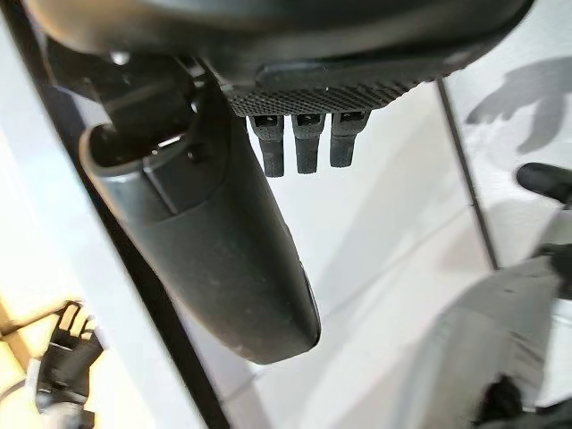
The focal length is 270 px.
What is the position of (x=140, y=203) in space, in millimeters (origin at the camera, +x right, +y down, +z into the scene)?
(-28, -4, 52)

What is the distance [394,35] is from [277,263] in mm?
53

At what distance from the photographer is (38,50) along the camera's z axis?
10.35 inches

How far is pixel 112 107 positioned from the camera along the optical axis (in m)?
0.048

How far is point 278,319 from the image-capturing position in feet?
0.262

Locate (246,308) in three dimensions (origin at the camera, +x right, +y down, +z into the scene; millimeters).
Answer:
(-11, 23, 73)

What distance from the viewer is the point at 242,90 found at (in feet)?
0.200

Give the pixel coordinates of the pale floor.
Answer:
[393,269]

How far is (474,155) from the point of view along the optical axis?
2.385 ft

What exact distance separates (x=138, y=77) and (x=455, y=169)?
2.883ft

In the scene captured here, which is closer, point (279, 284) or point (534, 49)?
point (279, 284)

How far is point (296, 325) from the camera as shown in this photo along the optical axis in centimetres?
8.7

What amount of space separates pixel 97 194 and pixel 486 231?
36.07 inches

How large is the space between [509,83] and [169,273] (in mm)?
850

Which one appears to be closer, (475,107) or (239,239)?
(239,239)

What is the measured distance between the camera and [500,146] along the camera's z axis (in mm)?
675

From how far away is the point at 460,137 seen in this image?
0.740 meters

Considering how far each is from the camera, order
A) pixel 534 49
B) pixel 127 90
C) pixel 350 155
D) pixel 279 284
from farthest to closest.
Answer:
pixel 534 49 > pixel 350 155 > pixel 279 284 > pixel 127 90
